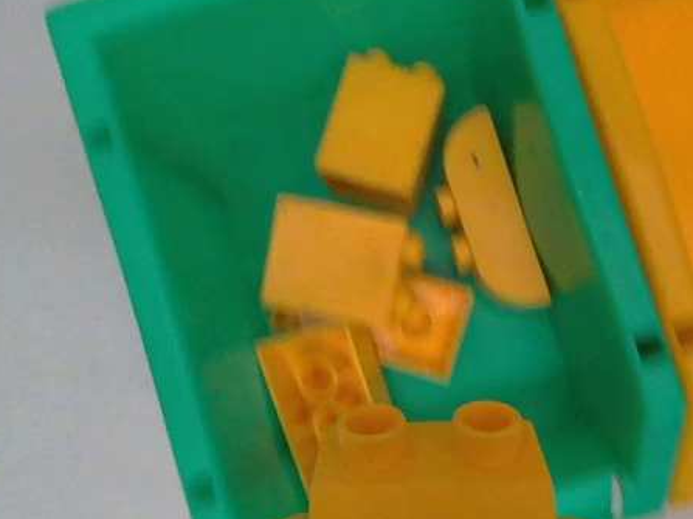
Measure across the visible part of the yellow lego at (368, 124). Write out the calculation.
Physical span ≈ 3.3 cm
Endpoints: (330, 113), (431, 144)
Apparent span = sqrt((431 - 330)^2 + (144 - 113)^2) = 106 px
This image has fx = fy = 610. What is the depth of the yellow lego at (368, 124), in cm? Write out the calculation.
Depth = focal length * physical span / apparent span = 610 * 3.3 / 106 = 19.0 cm
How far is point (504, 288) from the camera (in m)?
0.189
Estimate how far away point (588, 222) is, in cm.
14.5
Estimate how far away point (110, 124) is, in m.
0.147
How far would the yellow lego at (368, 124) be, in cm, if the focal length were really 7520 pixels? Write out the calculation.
Depth = focal length * physical span / apparent span = 7520 * 3.3 / 106 = 234.1 cm
